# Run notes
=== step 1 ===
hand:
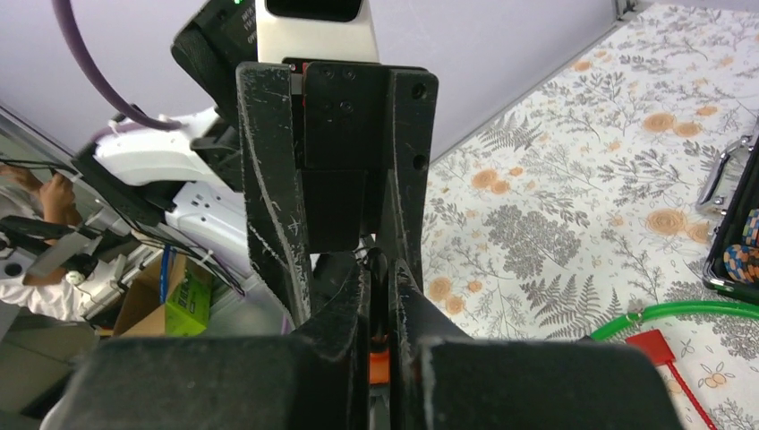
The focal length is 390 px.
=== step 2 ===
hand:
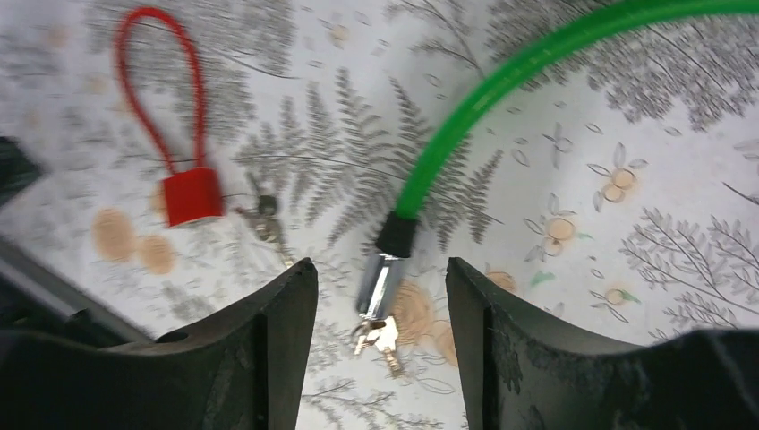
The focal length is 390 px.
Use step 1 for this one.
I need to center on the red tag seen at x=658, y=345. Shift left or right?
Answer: Right.
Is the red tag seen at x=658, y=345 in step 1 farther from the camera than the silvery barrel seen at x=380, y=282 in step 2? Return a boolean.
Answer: True
